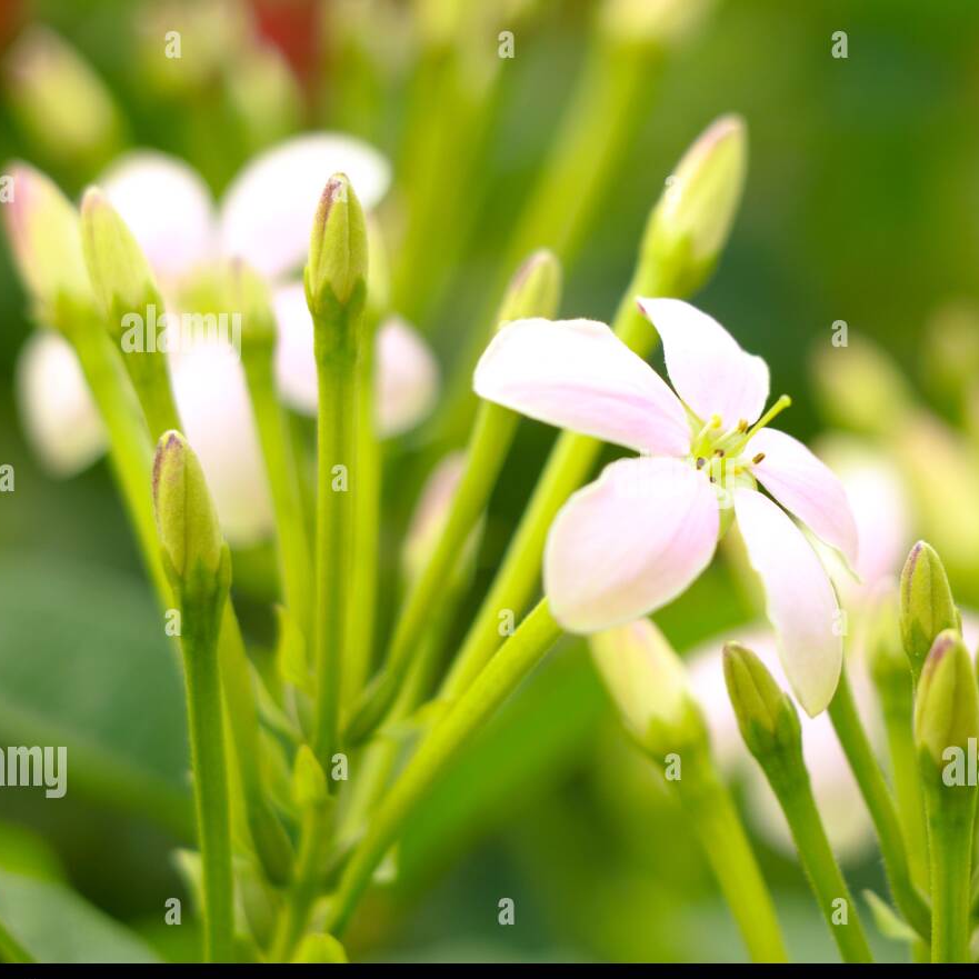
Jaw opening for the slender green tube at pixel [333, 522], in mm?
2 millimeters.

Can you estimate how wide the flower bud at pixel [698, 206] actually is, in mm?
6 millimeters.

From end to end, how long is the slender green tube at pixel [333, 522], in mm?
30 millimeters.

